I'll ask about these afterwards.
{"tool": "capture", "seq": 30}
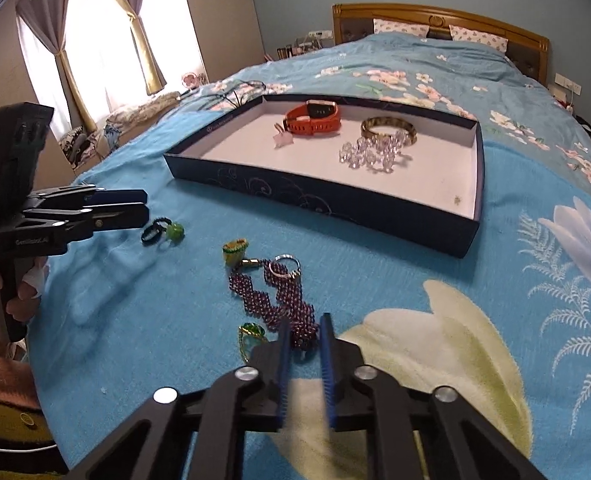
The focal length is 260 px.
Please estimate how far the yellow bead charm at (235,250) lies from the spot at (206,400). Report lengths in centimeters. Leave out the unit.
10
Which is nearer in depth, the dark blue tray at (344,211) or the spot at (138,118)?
dark blue tray at (344,211)
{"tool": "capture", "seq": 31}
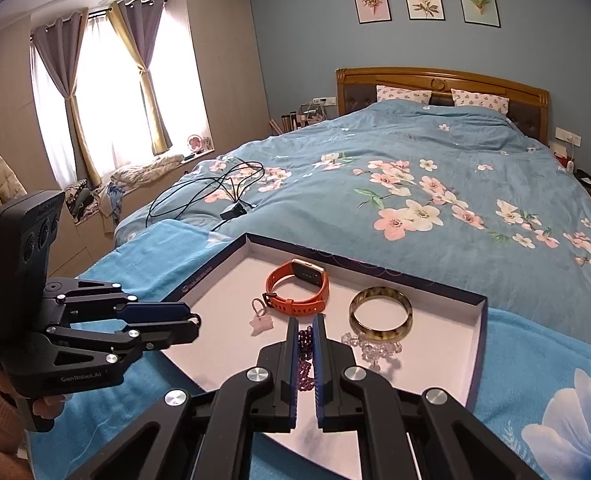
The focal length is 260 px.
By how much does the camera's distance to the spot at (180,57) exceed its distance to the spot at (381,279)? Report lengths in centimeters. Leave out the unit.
168
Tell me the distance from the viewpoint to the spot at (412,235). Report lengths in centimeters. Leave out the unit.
44
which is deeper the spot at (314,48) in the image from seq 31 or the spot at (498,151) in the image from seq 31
spot at (314,48) in the image from seq 31
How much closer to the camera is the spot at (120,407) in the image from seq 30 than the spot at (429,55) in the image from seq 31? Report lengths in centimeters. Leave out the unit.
138
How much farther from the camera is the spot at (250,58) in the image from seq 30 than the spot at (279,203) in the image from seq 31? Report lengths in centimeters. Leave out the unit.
173
